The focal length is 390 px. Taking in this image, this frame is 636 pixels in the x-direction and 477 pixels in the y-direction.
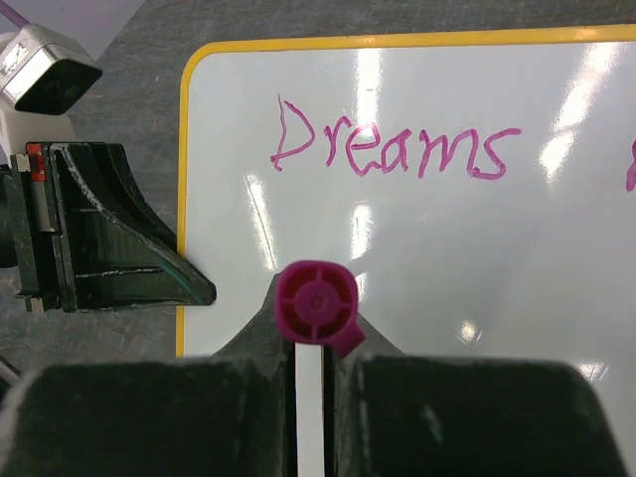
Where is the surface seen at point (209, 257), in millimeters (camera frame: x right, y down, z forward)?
(-67, 12, 243)

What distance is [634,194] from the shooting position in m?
0.149

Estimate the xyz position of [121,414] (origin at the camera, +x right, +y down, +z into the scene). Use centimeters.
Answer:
(-1.7, 1.5, 3.3)

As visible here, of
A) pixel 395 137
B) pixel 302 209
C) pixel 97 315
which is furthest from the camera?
pixel 97 315

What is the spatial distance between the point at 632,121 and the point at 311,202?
0.458 feet

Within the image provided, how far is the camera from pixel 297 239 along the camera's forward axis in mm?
215

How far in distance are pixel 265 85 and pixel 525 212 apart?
143 mm

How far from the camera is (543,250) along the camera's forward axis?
0.540ft

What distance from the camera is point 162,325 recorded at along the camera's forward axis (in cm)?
35.6

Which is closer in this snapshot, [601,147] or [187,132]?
[601,147]

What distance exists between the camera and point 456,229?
0.586ft

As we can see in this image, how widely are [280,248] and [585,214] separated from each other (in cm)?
14.6

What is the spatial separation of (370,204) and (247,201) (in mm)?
73

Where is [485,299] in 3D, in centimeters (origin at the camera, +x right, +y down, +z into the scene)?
(7.7, 2.8, 17.7)

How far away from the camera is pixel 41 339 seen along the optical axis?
15.36 inches

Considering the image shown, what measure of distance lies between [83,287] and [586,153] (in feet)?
0.876

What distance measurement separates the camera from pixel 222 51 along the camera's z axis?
0.215 metres

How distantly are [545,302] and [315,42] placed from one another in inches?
6.38

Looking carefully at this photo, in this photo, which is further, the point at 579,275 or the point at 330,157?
the point at 330,157

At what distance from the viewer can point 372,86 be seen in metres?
0.185

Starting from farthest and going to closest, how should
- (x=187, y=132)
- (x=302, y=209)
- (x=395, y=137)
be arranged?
(x=187, y=132)
(x=302, y=209)
(x=395, y=137)

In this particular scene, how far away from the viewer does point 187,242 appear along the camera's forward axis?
249 mm

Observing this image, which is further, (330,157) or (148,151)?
(148,151)
